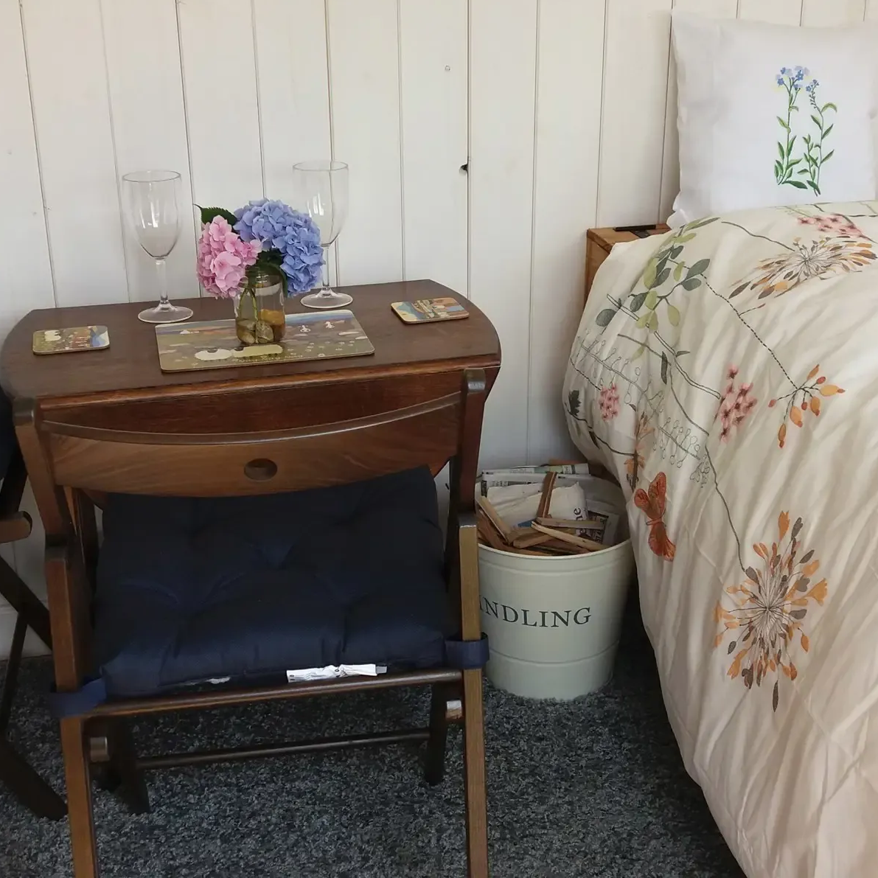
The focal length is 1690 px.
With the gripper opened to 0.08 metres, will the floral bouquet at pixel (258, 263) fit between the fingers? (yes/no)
no
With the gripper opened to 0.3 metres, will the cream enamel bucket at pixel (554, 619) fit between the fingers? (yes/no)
yes
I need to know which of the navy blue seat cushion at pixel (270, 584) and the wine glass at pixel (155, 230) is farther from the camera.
the wine glass
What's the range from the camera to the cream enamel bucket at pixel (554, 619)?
2.48 metres
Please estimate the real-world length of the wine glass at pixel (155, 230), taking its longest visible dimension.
0.22 metres
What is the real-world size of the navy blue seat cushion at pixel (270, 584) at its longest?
0.43 metres
